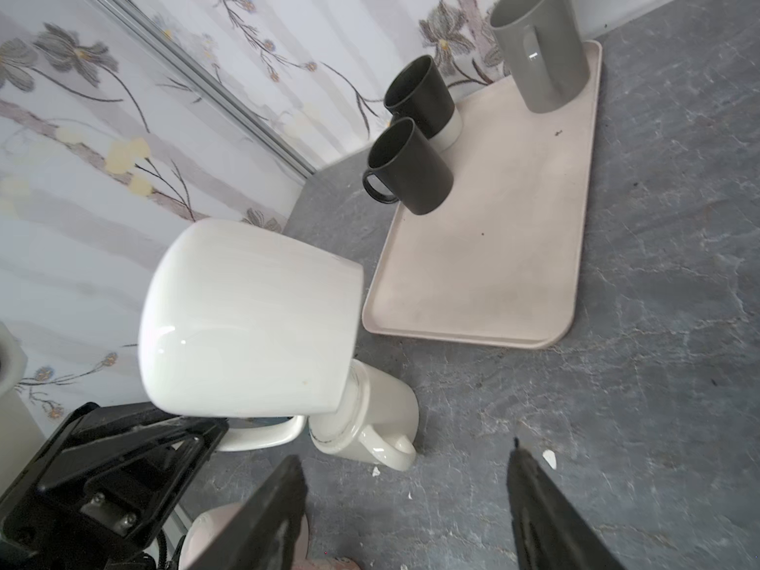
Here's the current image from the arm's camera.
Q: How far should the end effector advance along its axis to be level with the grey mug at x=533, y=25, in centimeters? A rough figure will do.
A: 35
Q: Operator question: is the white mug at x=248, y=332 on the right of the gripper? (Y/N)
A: N
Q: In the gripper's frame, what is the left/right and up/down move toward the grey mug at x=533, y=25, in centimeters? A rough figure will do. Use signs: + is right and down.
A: (14, -15)
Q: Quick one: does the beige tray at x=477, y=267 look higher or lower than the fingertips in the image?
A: higher
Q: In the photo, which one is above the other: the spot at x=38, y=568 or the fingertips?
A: the fingertips
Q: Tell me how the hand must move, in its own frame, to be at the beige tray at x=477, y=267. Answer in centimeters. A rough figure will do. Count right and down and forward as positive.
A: (9, 7, 28)
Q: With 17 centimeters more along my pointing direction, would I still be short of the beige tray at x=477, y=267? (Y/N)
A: Y
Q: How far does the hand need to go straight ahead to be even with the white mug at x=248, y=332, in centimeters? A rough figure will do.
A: 6
